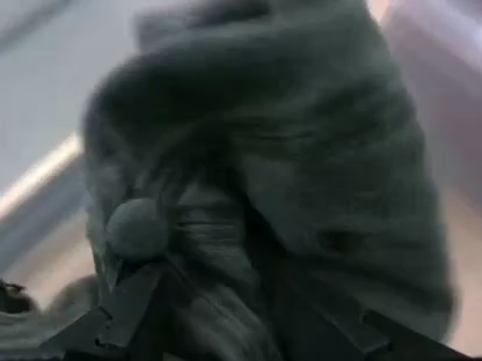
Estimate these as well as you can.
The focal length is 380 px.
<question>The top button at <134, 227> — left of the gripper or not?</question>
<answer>Yes.</answer>
